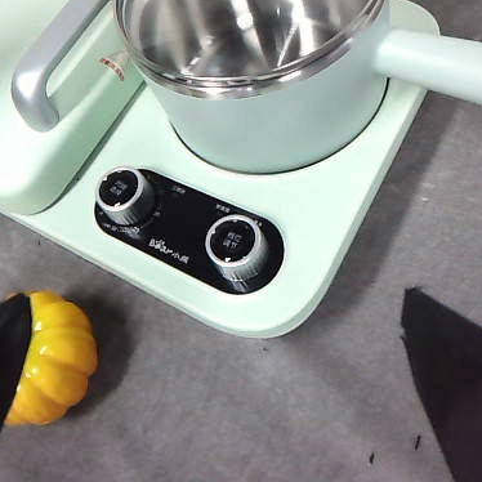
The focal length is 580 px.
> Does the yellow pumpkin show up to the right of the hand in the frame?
no
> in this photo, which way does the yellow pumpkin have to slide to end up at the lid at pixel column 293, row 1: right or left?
right
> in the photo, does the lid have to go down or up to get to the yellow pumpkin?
down
